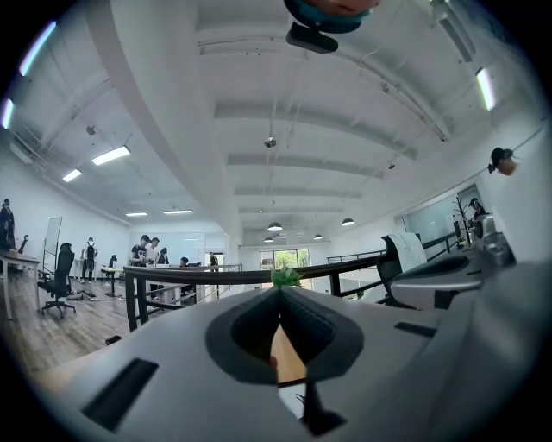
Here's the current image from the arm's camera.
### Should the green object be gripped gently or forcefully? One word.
Gently

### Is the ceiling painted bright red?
No, it's white.

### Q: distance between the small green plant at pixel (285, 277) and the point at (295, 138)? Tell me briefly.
Approximately 10.3 ft.

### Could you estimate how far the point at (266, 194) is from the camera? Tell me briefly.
15.3 ft from the camera.

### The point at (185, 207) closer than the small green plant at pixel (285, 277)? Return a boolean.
False

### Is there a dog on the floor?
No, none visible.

